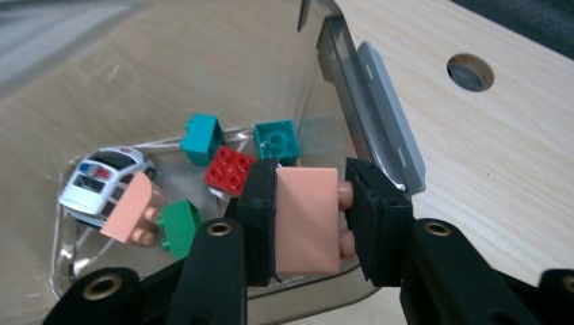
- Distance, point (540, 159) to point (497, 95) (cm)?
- 7.3cm
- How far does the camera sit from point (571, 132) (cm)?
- 28.5cm
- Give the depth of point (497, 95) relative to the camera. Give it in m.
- 0.297m
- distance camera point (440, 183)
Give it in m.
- 0.258m
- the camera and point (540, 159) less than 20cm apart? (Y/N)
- N
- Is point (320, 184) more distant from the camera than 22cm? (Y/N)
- N
